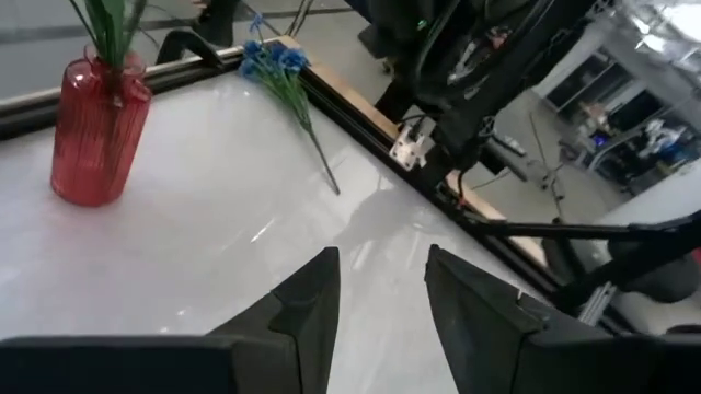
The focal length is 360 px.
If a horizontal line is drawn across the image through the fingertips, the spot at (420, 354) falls below it.
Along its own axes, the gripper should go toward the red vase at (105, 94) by 17.9 cm left and 4.1 cm up.
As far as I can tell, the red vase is 23.8 cm from the camera.
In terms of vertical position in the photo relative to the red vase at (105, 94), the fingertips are further down.
